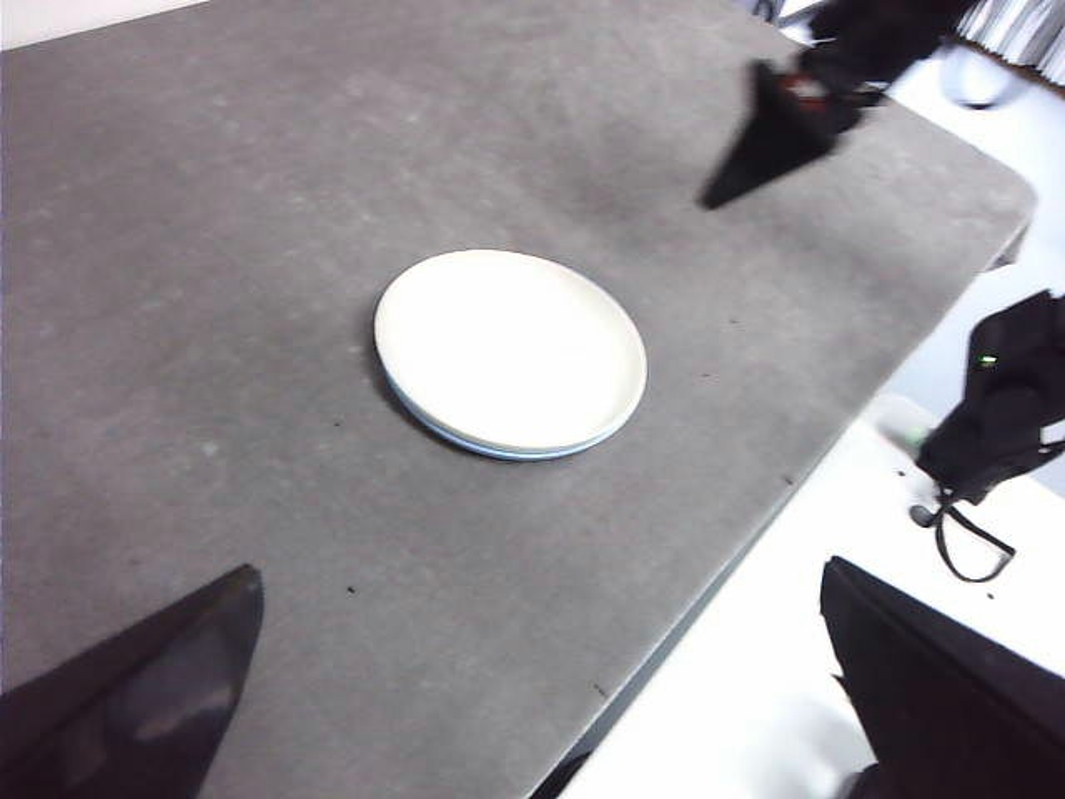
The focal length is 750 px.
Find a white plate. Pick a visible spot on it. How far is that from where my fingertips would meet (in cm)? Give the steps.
Where the fingertips would meet: at (551, 581), depth ≈ 12.3 cm
White plate: at (505, 348), depth ≈ 57.9 cm
Ahead = object depth − fingertip depth = 57.9 − 12.3 = 45.6 cm
Right of the fingertips ≈ -3.2 cm
Down from the fingertips ≈ -6.9 cm
Total distance = √(ahead² + right² + down²) = √(45.6² + (-3.2)² + (-6.9)²) = 46.2 cm
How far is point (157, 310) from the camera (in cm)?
55.4
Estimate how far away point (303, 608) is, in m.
0.441
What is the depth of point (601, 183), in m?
0.749
